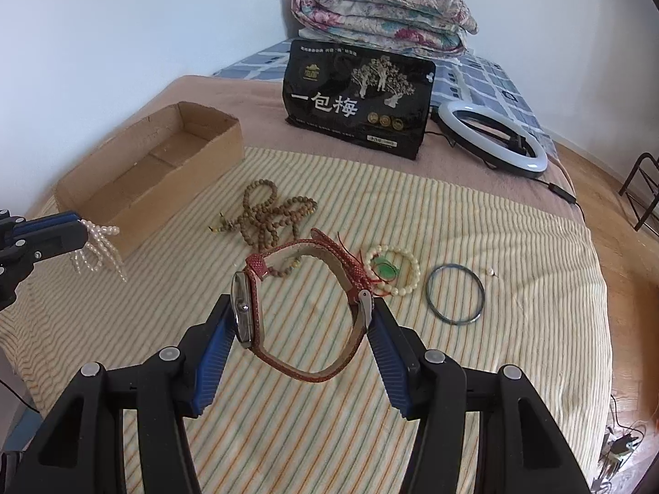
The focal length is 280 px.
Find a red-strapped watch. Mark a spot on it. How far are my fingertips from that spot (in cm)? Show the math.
Where the fingertips would meet: at (300, 304), depth ≈ 12.9 cm
Red-strapped watch: at (345, 267), depth ≈ 11.4 cm
Forward = object depth - fingertip depth = 11.4 - 12.9 = -1.5 cm
Right of the fingertips ≈ 1.8 cm
Down from the fingertips ≈ -2.0 cm
Total distance = √(forward² + right² + down²) = √((-1.5)² + 1.8² + (-2.0)²) = 3.1 cm
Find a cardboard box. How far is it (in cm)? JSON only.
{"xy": [147, 172], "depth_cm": 38.7}
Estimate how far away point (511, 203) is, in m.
0.33
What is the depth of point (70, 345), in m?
0.22
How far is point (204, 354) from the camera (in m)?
0.08
